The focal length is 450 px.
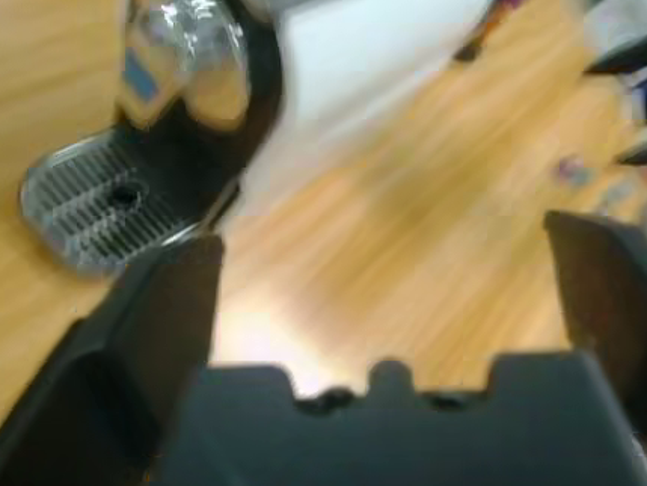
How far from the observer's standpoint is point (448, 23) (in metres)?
0.261

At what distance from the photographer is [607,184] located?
71.2cm

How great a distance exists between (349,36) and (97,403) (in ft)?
0.591

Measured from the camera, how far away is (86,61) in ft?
1.163

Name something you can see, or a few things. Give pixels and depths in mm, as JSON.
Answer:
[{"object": "spout", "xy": [178, 36], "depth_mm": 189}]

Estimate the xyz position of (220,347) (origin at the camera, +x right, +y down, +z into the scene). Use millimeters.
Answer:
(-75, 78, 337)

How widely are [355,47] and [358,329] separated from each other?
0.252 meters

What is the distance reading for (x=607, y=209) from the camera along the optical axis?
68.2 cm

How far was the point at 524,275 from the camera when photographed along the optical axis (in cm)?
53.7

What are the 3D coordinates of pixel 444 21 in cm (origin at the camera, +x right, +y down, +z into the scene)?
(6.9, -12.5, 25.5)

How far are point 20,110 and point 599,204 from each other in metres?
0.733

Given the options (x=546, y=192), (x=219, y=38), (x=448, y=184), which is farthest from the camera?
(x=546, y=192)

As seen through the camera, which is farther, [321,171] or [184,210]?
[321,171]

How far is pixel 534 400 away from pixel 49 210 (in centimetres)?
31.4

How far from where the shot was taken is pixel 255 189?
0.281 metres

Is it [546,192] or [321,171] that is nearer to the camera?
[321,171]

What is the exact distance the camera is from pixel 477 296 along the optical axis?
48.6 centimetres

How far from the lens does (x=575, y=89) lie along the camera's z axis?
0.747m
